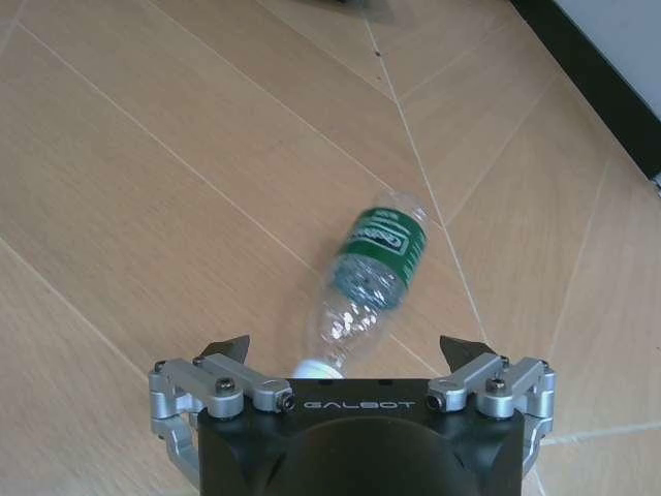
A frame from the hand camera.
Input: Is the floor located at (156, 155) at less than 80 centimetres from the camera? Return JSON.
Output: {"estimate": true}
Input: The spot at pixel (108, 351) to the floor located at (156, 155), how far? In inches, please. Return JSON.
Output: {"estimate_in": 7}
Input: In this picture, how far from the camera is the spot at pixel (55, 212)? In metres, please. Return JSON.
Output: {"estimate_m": 0.28}
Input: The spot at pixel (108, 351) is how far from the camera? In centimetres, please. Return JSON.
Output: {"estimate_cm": 25}
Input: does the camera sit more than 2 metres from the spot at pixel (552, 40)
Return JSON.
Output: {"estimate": false}
